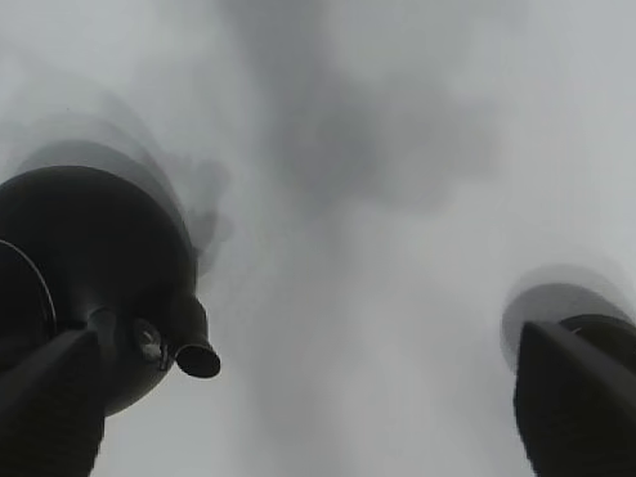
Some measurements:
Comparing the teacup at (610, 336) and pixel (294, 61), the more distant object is pixel (294, 61).
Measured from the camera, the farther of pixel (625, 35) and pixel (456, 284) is pixel (456, 284).
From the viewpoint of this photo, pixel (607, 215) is 25.5 cm away.
